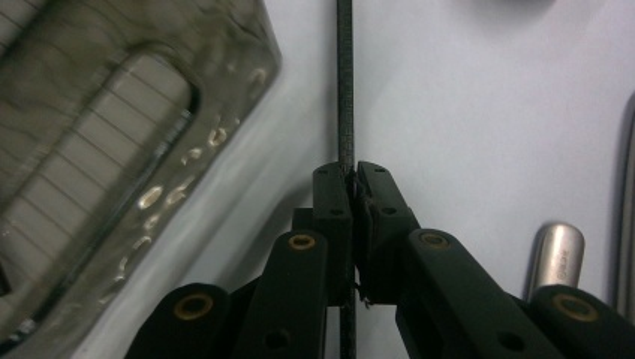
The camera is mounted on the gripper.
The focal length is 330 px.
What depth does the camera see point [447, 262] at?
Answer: 6.5 cm
